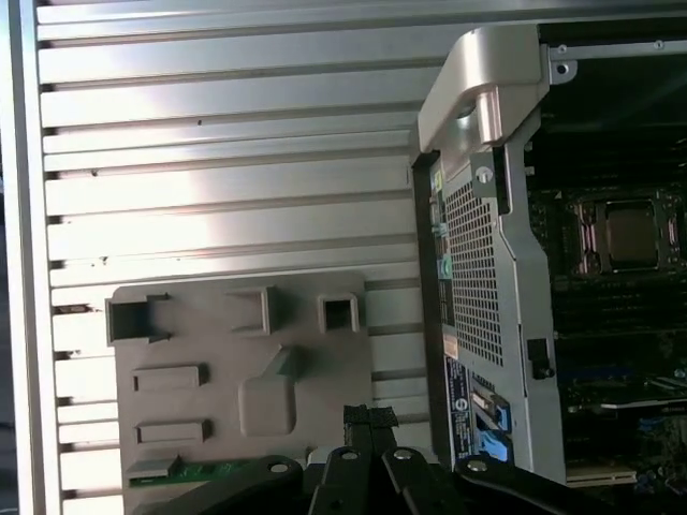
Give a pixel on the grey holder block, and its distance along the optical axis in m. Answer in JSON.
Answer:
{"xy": [242, 353], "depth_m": 0.363}

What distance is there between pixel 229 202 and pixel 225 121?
0.073 metres

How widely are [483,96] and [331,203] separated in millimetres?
181

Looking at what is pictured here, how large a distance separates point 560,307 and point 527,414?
0.183 meters

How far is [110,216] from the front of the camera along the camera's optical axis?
37.4 cm

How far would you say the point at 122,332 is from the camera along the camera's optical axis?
0.337 m

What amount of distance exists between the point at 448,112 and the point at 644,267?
241mm

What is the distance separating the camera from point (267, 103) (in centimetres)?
37.9

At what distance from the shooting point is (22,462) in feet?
1.187

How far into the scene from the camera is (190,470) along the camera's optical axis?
1.137ft

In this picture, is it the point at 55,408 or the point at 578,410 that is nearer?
the point at 578,410

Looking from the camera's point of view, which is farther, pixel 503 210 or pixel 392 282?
pixel 392 282

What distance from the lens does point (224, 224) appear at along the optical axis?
0.375m

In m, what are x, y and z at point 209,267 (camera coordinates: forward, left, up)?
(0.373, 0.115, -0.003)

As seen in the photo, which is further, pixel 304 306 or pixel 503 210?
pixel 304 306

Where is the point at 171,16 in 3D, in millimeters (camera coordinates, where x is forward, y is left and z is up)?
(380, 154, 223)

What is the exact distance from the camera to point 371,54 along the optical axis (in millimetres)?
382

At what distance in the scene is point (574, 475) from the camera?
0.343m
